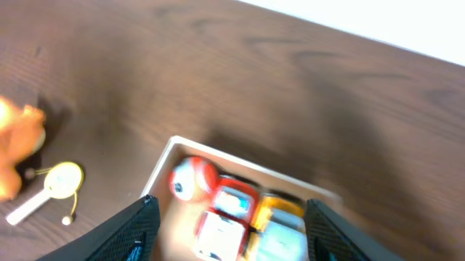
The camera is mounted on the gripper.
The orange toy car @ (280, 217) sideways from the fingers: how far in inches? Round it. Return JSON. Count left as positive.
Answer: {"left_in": -2}
